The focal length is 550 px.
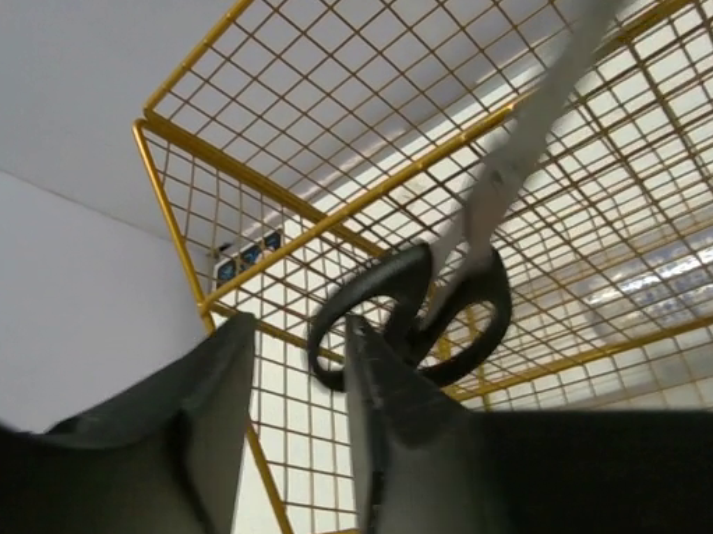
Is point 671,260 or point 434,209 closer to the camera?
point 671,260

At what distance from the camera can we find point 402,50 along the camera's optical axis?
1.371ft

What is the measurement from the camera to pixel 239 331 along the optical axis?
0.127 meters

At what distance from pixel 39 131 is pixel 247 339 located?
43.9cm

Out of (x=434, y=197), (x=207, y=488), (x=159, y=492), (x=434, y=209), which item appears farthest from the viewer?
(x=434, y=197)

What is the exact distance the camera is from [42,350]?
471mm

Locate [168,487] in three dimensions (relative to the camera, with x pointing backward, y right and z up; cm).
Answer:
(-6.8, -2.4, -2.8)

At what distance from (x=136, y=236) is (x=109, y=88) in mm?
203

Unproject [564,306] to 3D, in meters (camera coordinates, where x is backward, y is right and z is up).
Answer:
(-0.315, 0.116, -0.022)

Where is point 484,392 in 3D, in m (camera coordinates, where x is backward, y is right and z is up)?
(-0.319, 0.073, -0.072)

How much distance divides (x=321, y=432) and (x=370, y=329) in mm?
306

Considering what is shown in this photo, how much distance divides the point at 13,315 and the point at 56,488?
50.2 centimetres

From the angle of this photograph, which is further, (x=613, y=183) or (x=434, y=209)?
(x=434, y=209)

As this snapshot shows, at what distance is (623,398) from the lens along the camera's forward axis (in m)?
0.278

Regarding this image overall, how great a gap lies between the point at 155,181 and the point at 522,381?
8.66 inches

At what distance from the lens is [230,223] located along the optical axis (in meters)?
0.594

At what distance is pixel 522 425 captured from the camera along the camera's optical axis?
3.5 cm

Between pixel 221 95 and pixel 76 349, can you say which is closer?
pixel 221 95

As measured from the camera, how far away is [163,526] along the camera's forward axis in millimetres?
67

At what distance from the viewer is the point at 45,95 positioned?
430mm

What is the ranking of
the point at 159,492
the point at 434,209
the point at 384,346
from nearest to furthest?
the point at 159,492, the point at 384,346, the point at 434,209

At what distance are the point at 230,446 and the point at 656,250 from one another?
0.259m

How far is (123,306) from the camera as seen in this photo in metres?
0.548
